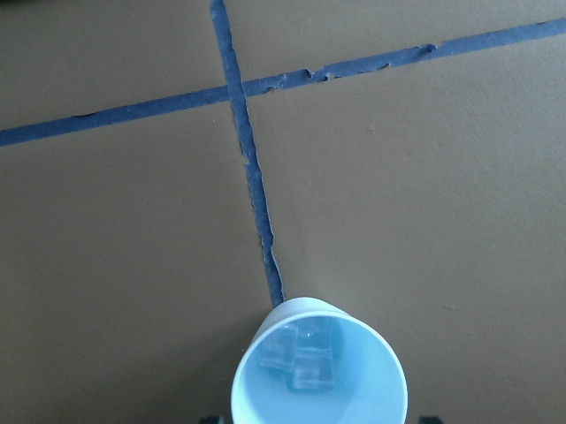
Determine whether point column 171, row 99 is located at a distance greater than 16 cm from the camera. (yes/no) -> Yes.
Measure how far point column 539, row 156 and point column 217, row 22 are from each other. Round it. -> 22 cm.
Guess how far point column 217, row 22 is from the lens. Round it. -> 26 cm.
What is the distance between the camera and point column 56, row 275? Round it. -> 26 cm.
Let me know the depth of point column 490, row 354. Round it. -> 26 cm.
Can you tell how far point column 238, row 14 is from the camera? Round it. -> 26 cm.
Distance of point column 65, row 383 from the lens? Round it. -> 26 cm.
